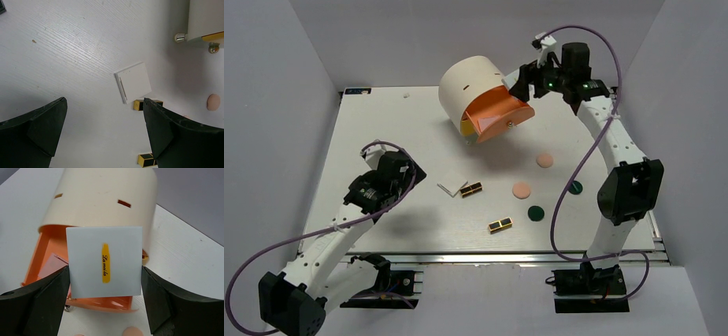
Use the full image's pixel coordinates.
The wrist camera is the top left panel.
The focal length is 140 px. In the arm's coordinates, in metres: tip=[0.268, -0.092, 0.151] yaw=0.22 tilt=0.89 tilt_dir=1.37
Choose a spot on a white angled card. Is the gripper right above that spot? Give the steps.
White angled card: at (134, 82)
Spot straight below the gripper: (75, 87)
Gap right in the image ~ 0.134 m
Gap up in the image ~ 0.007 m
Image right, in the arm's axes = (cos(yaw), sin(yaw)) = (cos(0.22), sin(0.22)) = (0.976, 0.218)
Image up, in the arm's axes = (-sin(yaw), cos(yaw)) = (-0.218, 0.976)
Move = gap right * image right + gap up * image up = 0.134 * (0.976, 0.218) + 0.007 * (-0.218, 0.976) = (0.129, 0.036) m
Goal = tip + move = (0.268, -0.092) + (0.129, 0.036) = (0.397, -0.056) m
Distance to move = sqrt(0.129**2 + 0.036**2) = 0.134 m
Lined up (within 0.02 m)? 0.134 >= 0.02, so no
